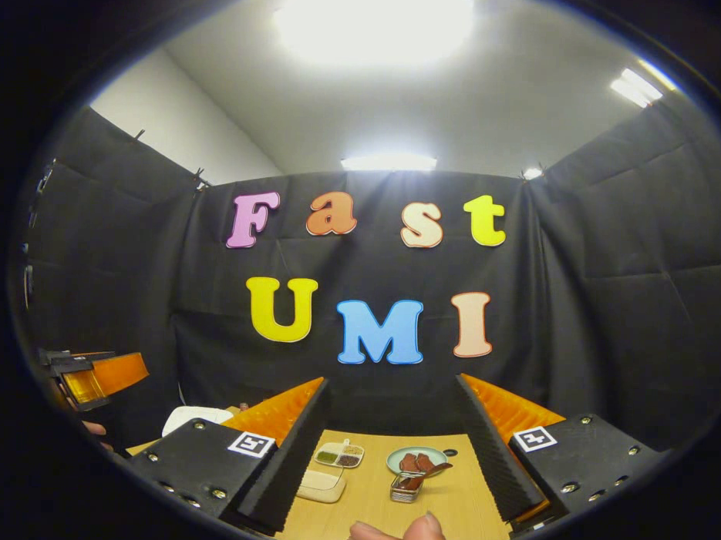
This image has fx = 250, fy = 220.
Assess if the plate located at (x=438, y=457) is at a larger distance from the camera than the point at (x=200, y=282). No.
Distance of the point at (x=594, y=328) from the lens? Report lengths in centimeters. About 53.0 centimeters.
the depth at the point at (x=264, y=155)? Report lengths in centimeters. About 271.5 centimeters.
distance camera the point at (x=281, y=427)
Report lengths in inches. About 3.3 inches.
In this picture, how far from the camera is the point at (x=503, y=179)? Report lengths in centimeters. About 108.0 centimeters.
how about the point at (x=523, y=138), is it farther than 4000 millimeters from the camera No.
